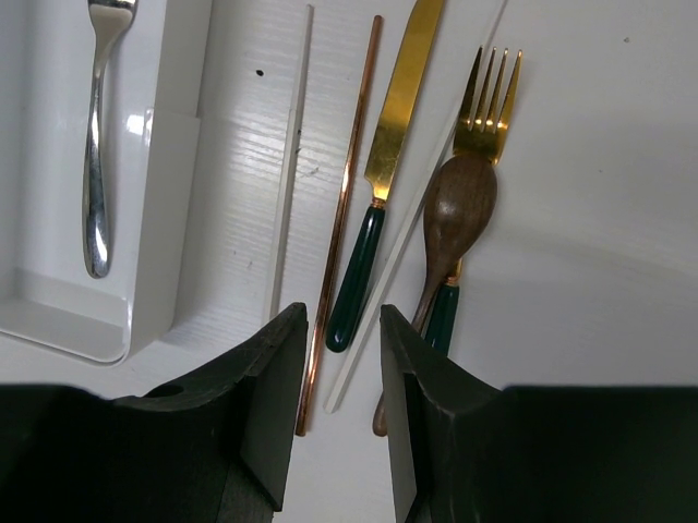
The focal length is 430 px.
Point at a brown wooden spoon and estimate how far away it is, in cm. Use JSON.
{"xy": [461, 193], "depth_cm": 20.0}
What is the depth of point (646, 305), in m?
0.21
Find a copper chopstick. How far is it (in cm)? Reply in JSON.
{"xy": [350, 168], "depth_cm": 21.8}
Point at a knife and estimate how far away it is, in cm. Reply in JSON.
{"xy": [412, 57], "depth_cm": 20.2}
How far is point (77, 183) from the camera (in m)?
0.24
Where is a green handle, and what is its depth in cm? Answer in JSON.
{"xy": [345, 316], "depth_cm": 22.8}
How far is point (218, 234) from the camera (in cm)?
23.8
